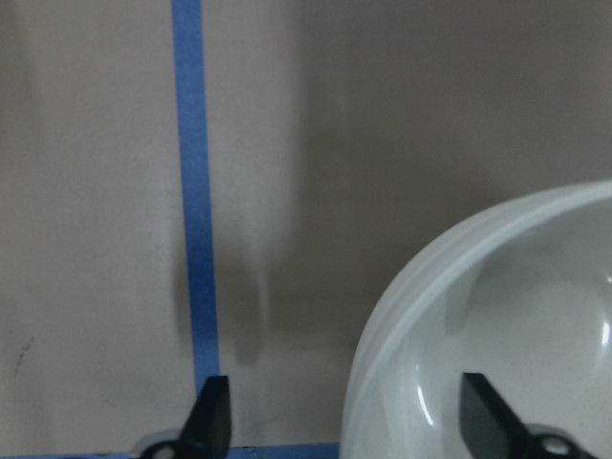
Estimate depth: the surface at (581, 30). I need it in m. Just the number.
0.162
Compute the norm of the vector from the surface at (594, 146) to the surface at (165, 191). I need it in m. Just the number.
0.164
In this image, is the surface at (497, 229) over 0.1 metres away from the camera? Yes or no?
yes
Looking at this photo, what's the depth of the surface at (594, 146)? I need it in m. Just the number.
0.171
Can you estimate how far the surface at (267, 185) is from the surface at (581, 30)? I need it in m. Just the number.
0.129
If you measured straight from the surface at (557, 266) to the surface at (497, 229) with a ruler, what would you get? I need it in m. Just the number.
0.039
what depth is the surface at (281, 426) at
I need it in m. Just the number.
0.186
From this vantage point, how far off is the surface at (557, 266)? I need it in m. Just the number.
0.180
